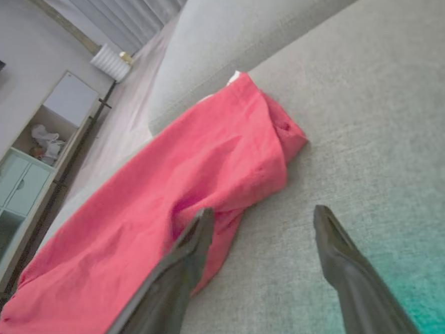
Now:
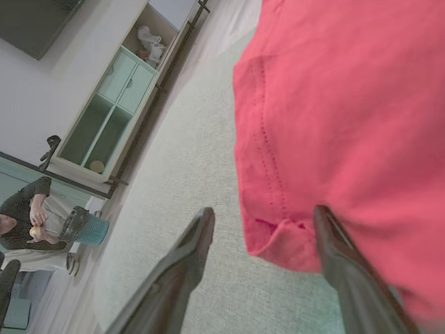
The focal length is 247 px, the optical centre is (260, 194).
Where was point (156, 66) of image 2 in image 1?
[53, 163]
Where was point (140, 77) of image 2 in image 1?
[34, 176]
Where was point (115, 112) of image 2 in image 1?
[3, 217]
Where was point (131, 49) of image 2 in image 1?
[23, 149]
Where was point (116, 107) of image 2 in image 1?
[3, 212]
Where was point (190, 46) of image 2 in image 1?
[92, 139]
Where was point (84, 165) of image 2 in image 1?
out of view
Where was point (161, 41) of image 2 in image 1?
[59, 138]
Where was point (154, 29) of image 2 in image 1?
[51, 127]
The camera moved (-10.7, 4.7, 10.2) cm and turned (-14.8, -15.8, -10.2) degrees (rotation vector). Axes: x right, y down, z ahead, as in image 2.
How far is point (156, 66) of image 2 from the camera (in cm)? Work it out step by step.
Match in image 1: (53, 163)
Lens distortion: too large to triangulate
Estimated depth ≈ 224.1 cm
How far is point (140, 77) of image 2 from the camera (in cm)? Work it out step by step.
Match in image 1: (34, 176)
Lens distortion: too large to triangulate
Estimated depth ≈ 197.8 cm
